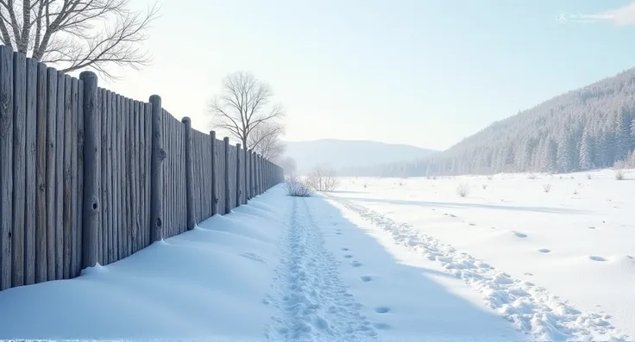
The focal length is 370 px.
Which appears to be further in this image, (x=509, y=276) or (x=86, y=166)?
(x=509, y=276)

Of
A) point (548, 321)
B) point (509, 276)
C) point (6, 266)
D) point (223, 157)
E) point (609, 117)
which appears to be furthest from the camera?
point (609, 117)

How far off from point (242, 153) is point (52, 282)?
906 centimetres

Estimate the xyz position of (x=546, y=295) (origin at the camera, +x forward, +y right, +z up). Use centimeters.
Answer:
(384, 241, -131)

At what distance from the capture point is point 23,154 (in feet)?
9.02

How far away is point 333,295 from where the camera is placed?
13.0 ft

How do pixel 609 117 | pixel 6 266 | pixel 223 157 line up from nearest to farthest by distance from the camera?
pixel 6 266, pixel 223 157, pixel 609 117

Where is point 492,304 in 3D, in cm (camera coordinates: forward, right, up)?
(362, 173, -133)

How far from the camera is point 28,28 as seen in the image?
11781 millimetres

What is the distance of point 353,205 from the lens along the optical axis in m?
15.6

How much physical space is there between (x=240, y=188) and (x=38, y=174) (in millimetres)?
7919

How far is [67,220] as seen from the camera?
319 cm

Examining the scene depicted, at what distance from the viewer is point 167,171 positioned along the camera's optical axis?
5340mm

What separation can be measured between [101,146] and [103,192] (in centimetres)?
46

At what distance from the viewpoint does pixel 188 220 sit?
6203 millimetres

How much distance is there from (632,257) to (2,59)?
6.91 metres

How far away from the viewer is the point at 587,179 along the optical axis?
3506cm

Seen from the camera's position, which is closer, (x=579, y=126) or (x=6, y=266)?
(x=6, y=266)

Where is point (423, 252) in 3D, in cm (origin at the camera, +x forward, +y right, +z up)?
(600, 173, -134)

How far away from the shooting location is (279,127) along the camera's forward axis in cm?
4409

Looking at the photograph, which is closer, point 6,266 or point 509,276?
point 6,266

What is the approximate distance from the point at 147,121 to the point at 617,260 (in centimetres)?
622

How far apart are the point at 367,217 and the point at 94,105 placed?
8.64 metres
